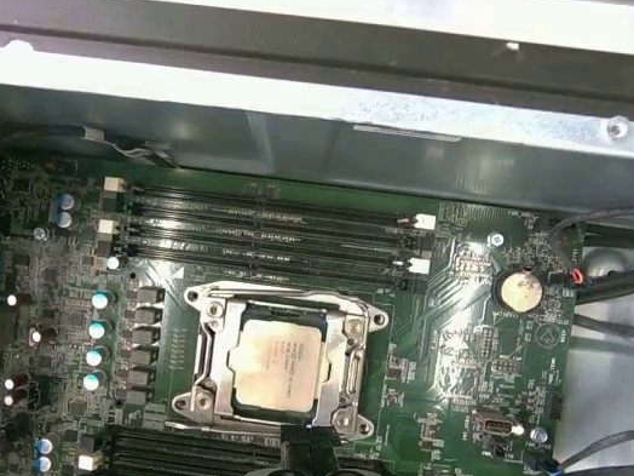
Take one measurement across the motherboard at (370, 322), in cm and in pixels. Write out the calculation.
Actual span ≈ 29.6 cm
Opposite edges: (3, 352), (572, 307)
Span in pixels = √((572 − 3)² + (352 − 307)²) = 571 px
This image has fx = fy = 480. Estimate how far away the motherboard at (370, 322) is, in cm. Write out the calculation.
Depth = focal length × actual span ÷ span in pixels = 480 × 29.6 ÷ 571 = 24.9 cm
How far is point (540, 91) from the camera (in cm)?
9.1
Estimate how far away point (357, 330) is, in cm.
23.8
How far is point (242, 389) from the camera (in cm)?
23.9
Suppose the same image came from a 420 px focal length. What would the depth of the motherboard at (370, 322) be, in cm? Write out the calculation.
Depth = focal length × actual span ÷ span in pixels = 420 × 29.6 ÷ 571 = 21.8 cm
